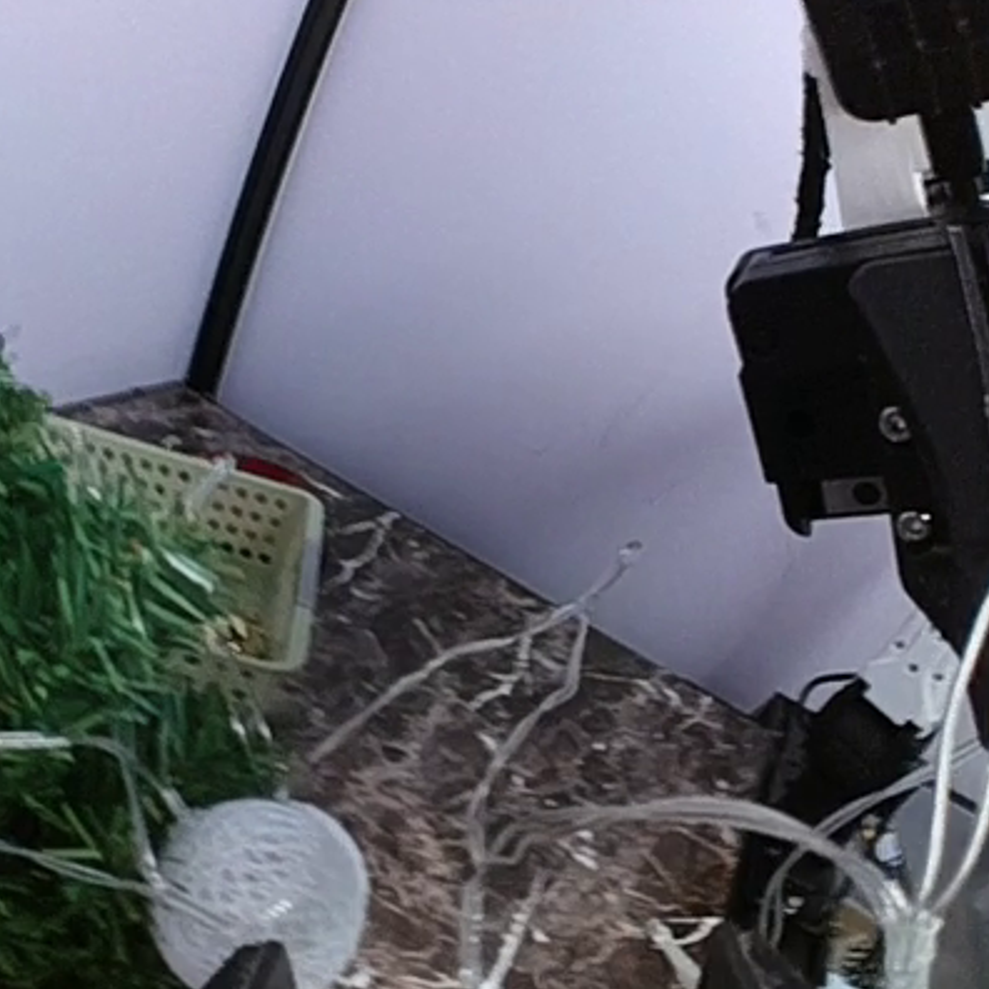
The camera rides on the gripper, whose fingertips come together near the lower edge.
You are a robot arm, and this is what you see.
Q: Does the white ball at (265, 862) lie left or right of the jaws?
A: left
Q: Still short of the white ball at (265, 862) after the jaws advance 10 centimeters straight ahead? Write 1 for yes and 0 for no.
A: 0
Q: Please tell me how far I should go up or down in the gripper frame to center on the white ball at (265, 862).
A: down by 4.7 centimeters
